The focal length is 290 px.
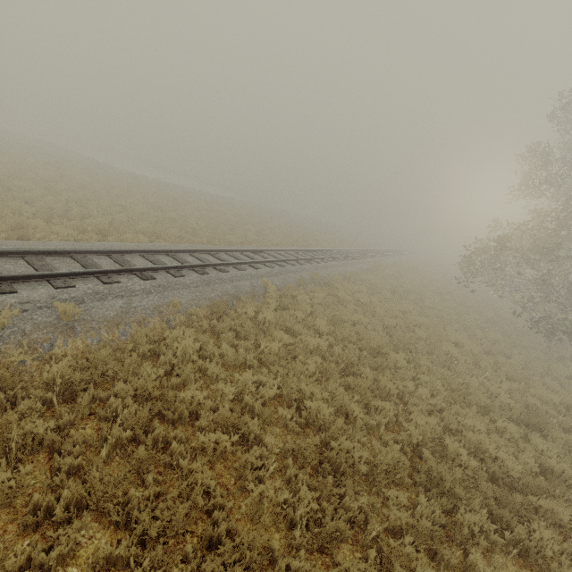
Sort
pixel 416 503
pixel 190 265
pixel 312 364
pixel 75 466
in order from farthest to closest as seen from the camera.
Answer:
pixel 190 265
pixel 312 364
pixel 416 503
pixel 75 466

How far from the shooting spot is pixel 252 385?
6.01 meters

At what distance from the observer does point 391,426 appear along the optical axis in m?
6.59

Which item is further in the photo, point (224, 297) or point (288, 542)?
point (224, 297)

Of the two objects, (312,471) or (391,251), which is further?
(391,251)

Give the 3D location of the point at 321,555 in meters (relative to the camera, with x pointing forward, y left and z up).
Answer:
(3.90, -0.48, -3.68)

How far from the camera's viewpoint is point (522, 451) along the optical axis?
7.16m

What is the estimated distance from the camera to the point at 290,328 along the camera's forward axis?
9617 mm

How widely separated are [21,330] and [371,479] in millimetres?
6959

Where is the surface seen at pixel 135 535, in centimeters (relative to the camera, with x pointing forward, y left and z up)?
(330, 174, -288)

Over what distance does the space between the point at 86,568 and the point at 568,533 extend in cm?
815

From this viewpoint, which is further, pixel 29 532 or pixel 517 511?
pixel 517 511

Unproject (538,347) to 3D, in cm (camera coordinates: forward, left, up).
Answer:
(1611, -1422, -345)

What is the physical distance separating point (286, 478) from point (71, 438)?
3241 mm

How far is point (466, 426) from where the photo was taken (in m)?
7.00

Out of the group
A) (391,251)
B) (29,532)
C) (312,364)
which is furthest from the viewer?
(391,251)

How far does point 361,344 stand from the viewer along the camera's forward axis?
32.8 ft

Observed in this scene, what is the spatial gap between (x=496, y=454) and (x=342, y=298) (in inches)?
330

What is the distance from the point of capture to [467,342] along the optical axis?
13.0m

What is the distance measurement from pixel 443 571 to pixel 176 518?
3.94 metres

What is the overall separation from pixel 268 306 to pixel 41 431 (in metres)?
7.09

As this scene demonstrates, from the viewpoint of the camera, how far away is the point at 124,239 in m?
12.3
